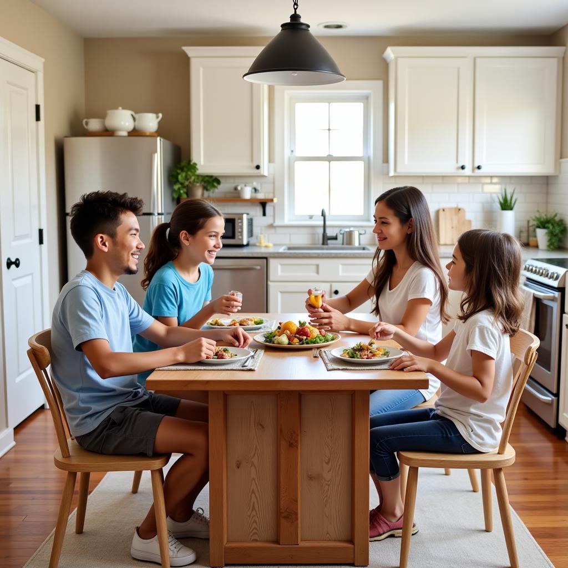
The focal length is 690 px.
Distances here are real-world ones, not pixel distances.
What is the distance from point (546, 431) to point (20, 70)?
3572 millimetres

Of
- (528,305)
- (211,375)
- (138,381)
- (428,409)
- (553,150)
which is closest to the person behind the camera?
(211,375)

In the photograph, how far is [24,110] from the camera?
12.9ft

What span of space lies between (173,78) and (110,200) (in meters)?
3.32

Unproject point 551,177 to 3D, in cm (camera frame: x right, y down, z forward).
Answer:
(204, -82, 523)

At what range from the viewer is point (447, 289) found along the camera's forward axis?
2.67 metres

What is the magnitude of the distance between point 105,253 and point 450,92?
136 inches

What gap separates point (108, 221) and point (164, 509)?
949 millimetres

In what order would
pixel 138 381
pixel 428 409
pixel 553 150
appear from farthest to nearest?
pixel 553 150 → pixel 138 381 → pixel 428 409

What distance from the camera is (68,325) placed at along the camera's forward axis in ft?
6.97

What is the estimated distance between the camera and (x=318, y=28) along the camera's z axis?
494 centimetres

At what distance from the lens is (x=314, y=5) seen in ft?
14.2

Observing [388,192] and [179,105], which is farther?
[179,105]

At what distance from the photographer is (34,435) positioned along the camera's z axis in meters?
3.71

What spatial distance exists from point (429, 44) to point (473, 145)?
2.88 feet

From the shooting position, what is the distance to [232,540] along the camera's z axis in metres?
2.31

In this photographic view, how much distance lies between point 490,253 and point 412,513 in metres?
0.87

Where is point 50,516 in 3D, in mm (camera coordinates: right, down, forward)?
(-934, 927, 2736)

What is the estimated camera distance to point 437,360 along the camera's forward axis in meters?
2.56

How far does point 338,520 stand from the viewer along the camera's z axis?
230 cm

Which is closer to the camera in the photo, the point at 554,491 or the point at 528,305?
the point at 554,491

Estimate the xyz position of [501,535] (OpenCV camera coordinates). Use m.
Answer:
(0.80, 0.93, 2.53)

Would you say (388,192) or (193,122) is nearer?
(388,192)
